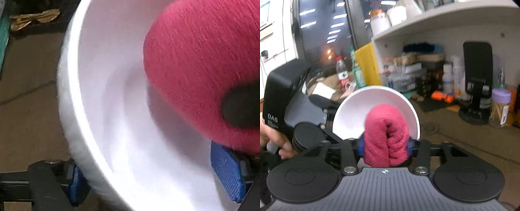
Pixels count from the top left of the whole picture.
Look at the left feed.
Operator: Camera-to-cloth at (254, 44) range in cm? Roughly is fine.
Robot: 10
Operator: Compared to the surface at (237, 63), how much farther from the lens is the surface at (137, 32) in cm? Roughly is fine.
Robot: 3
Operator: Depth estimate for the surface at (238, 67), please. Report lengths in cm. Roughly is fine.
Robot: 11
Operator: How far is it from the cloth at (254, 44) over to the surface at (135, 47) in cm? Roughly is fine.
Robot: 6
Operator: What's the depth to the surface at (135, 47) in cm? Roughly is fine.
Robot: 14
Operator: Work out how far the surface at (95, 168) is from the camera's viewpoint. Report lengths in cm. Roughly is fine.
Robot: 8
